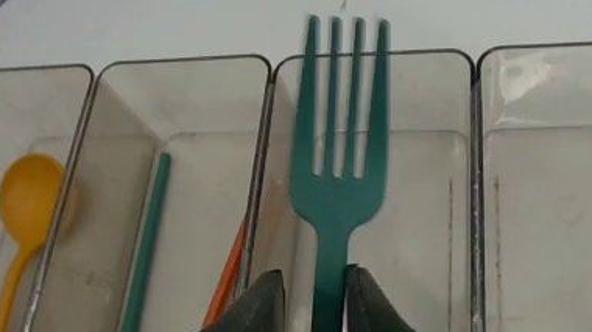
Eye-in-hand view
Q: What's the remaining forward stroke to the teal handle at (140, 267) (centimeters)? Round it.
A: 8 centimeters more.
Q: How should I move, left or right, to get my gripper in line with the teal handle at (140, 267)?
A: From what I can see, left.
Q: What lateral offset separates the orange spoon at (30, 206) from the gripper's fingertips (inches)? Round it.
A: About 5 inches to the left, I think.
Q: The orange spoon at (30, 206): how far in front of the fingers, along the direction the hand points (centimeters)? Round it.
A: 10 centimeters ahead.
